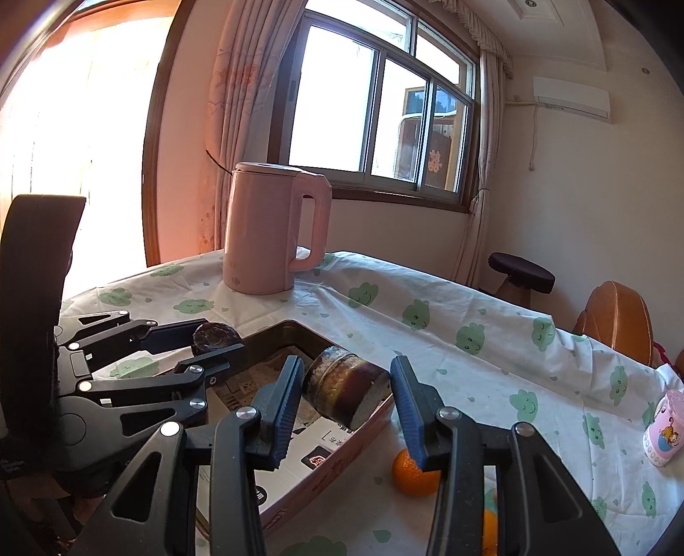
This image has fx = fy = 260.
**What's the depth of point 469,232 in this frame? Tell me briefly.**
About 2.094 m from the camera.

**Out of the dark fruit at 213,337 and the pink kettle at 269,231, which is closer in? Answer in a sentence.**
The dark fruit is nearer.

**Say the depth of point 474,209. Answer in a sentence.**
I'd say 2.017 m.

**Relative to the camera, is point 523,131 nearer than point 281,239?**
no

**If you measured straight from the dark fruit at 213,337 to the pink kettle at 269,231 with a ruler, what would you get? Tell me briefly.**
Around 0.275 m.

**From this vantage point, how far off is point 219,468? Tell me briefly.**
Around 0.051 m.

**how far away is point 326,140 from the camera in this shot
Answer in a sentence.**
It's 1.226 m away.

